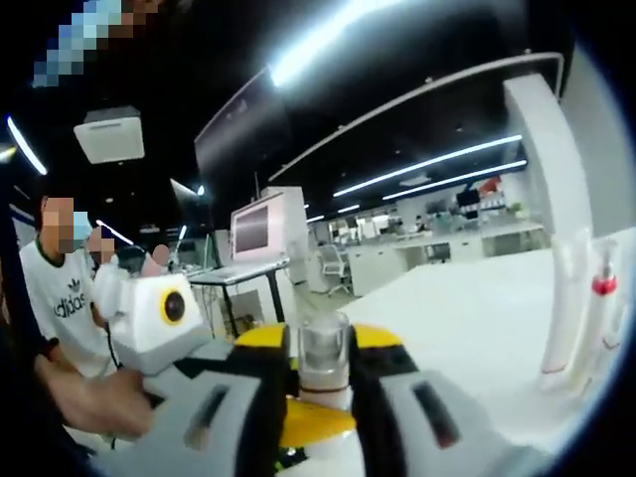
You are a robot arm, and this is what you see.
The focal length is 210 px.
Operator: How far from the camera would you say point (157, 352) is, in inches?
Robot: About 3.5 inches.
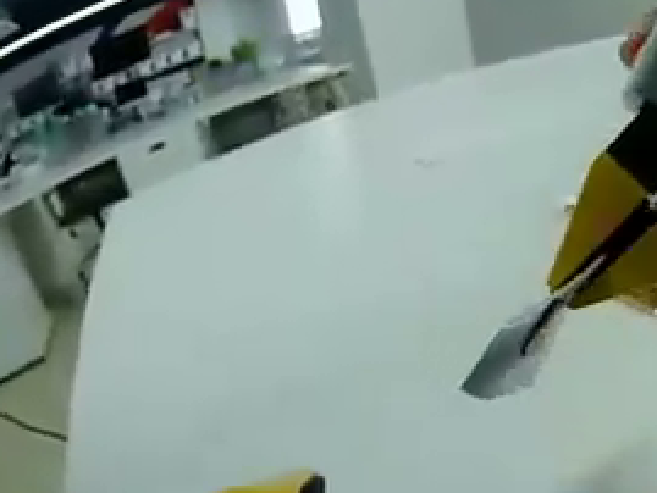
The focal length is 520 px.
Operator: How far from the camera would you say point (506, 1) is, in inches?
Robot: About 125.2 inches.
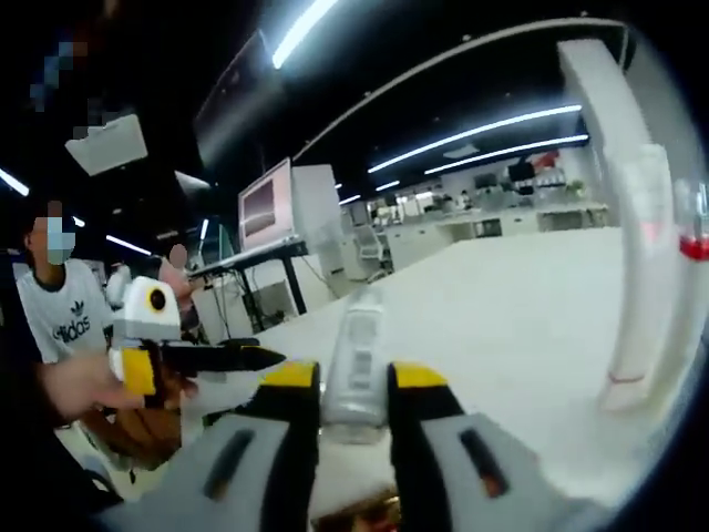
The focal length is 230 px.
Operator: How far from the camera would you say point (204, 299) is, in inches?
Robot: About 58.6 inches.
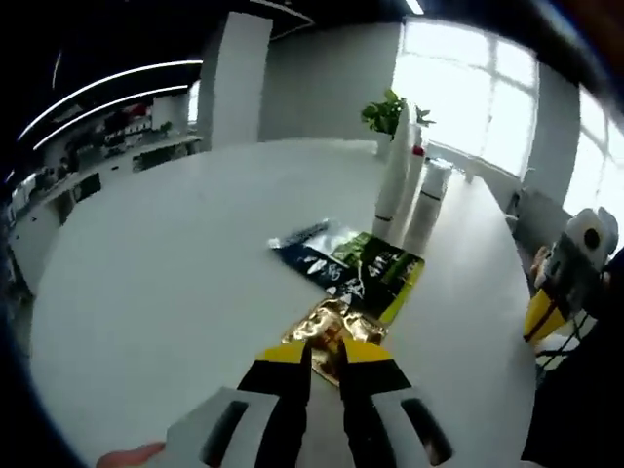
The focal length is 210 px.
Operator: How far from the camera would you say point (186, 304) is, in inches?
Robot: About 6.0 inches.
